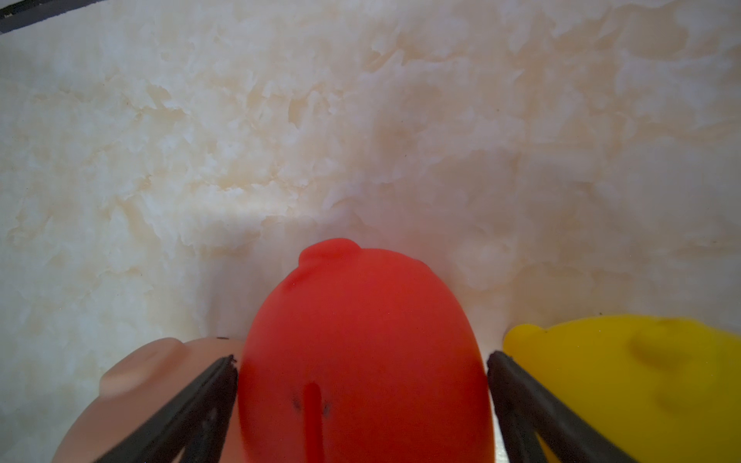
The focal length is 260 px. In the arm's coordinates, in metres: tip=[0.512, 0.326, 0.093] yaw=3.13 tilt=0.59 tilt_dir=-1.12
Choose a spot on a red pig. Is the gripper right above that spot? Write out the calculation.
Red pig: pixel (361, 341)
Where the gripper would land: (362, 370)
Offset right in the image ≈ 0.004 m
Offset up in the image ≈ 0.015 m
Image right, in the arm's axes = (cos(yaw), sin(yaw)) = (cos(3.13), sin(3.13)) = (-1.000, 0.012)
Image up, in the arm's axes = (-sin(yaw), cos(yaw)) = (-0.012, -1.000)
Move = offset right · image right + offset up · image up = 0.004 · (-1.000, 0.012) + 0.015 · (-0.012, -1.000) = (-0.004, -0.015) m
Goal = tip + move = (0.512, 0.326) + (-0.004, -0.015) = (0.508, 0.311) m
Distance to move = √((-0.004)² + (-0.015)²) = 0.016 m
Lined up (within 0.02 m)? 0.016 < 0.02, so yes
